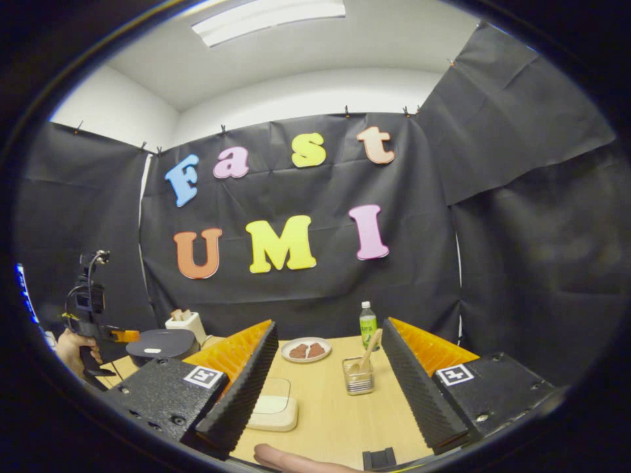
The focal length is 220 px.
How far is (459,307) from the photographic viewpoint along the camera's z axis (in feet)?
2.888

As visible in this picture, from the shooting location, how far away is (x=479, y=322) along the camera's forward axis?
28.10 inches

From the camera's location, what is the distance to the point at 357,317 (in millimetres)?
1005

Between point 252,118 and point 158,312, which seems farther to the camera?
point 252,118

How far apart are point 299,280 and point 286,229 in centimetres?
31.4

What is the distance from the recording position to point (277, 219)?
112.4 cm

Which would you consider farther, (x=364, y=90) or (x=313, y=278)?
(x=364, y=90)

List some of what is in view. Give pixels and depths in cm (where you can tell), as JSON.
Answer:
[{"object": "holder", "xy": [358, 382], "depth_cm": 39.3}, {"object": "rice tray", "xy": [274, 414]}, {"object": "cooker", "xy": [162, 343]}]

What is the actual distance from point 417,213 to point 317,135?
0.773 m

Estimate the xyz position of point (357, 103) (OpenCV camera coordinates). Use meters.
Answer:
(0.309, -1.165, 1.286)

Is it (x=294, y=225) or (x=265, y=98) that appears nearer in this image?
(x=294, y=225)

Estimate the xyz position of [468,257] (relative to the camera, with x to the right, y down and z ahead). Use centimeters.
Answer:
(75.7, 11.3, 83.9)

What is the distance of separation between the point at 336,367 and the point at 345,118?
1482mm

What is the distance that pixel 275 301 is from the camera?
104.5cm

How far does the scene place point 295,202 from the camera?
44.21 inches

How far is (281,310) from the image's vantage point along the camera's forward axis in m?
1.036

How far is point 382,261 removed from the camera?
1018 mm

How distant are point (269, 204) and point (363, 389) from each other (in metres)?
1.043
